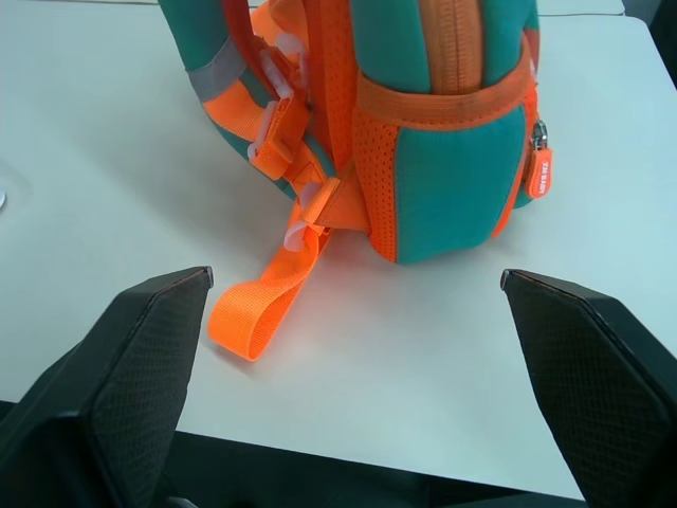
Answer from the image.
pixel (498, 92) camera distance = 14.1 centimeters
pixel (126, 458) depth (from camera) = 6.3 centimeters
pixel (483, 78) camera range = 13.8 centimeters
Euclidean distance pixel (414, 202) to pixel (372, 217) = 2.3 centimeters
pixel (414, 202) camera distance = 17.2 centimeters
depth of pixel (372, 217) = 18.9 centimeters
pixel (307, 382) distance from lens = 18.8 centimeters
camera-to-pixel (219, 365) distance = 19.5 centimeters
